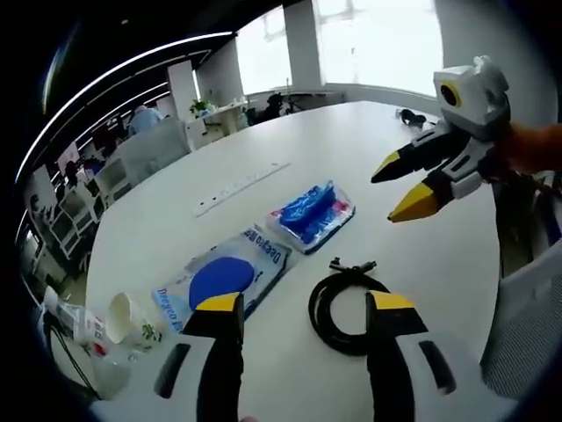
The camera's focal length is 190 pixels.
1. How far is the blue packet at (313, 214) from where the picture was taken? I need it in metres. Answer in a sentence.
The blue packet at (313, 214) lies at roughly 0.308 metres from the camera.
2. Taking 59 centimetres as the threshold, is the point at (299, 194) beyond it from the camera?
no
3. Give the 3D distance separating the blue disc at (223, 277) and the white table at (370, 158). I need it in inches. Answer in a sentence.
The direct distance between the blue disc at (223, 277) and the white table at (370, 158) works out to 18.6 inches.
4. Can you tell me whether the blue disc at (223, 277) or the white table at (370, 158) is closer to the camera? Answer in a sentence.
Comparing how far the blue disc at (223, 277) and the white table at (370, 158) are from the camera, the nearer is the blue disc.
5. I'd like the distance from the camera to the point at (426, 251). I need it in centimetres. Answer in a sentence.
The estimated depth of the point at (426, 251) from the camera is 24.1 centimetres.
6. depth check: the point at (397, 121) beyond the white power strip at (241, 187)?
yes
